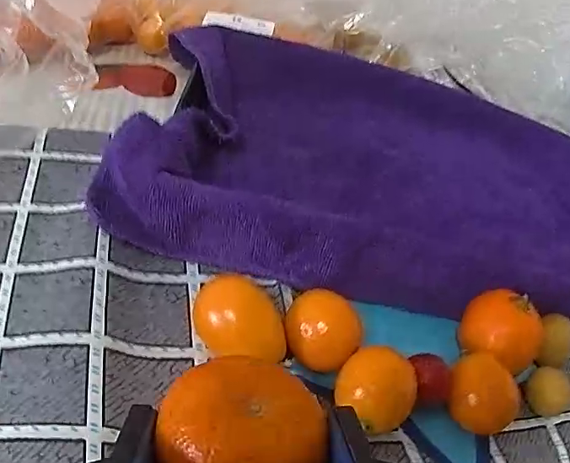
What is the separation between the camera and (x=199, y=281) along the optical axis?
229mm

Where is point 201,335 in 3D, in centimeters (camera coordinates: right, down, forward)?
(-3.2, 4.0, 19.4)

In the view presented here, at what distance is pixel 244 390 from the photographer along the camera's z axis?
0.10 meters

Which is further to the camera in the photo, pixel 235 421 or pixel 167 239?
pixel 167 239

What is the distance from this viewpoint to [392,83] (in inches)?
15.26

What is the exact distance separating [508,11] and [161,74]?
32.5 cm

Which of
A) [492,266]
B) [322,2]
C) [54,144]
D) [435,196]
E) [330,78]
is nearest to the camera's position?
[492,266]

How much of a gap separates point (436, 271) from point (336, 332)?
0.218ft

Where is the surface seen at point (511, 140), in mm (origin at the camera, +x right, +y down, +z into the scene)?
(190, -79, 403)

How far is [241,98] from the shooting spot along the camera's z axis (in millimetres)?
347

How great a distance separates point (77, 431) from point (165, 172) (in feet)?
0.37

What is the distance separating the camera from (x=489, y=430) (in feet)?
0.64

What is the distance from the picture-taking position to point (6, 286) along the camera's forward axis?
0.20 metres

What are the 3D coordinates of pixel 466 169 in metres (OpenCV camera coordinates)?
(0.134, -0.047, 0.367)

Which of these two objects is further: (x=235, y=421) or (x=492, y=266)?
(x=492, y=266)

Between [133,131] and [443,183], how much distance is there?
21.1 cm

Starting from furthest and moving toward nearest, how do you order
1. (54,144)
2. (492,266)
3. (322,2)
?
1. (322,2)
2. (54,144)
3. (492,266)

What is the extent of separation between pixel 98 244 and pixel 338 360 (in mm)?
116

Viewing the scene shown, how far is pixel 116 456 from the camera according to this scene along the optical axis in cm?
8.6

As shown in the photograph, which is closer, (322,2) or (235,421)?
(235,421)

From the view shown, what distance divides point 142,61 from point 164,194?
0.22 meters

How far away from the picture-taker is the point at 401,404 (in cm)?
18.4

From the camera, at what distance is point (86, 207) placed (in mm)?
222
